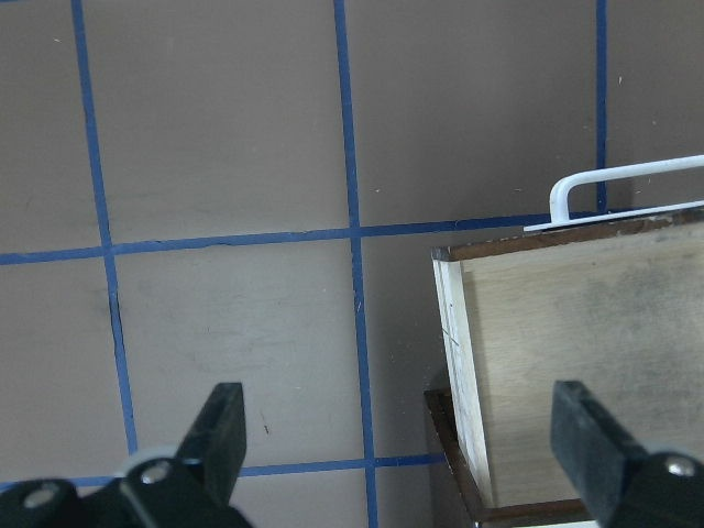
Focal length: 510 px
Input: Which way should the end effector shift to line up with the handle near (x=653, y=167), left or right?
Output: right
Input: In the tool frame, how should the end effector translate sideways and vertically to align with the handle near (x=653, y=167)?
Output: right 18.4 centimeters, up 6.2 centimeters
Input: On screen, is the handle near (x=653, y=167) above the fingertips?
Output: yes
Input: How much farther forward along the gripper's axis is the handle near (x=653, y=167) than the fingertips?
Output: 21.2 centimeters
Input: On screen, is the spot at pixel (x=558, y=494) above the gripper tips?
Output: no
